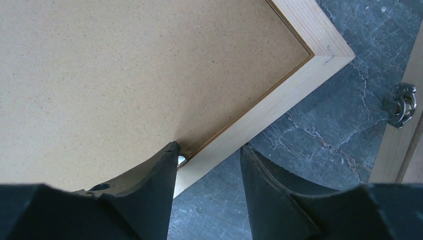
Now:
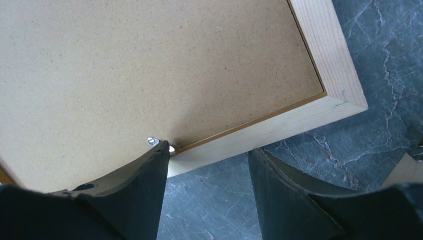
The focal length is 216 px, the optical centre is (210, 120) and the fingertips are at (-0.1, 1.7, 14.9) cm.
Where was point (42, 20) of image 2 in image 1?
[23, 70]
